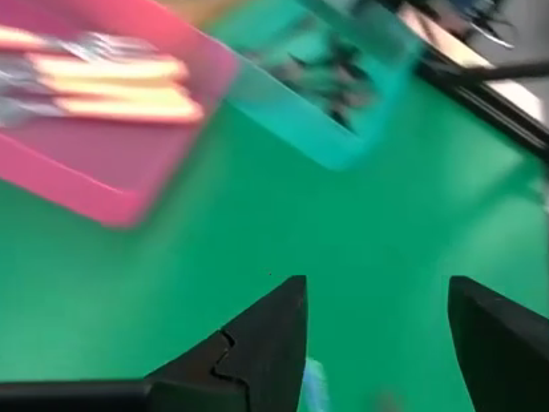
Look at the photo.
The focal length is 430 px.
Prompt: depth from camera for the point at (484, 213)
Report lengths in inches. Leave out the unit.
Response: 21

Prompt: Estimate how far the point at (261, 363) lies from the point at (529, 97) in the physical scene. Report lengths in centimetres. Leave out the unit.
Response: 83

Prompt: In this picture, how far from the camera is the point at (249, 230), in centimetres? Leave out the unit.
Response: 40

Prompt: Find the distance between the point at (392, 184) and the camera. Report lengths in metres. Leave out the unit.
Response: 0.50

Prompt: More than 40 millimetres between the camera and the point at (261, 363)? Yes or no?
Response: yes

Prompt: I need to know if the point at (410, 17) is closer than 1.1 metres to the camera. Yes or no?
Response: yes

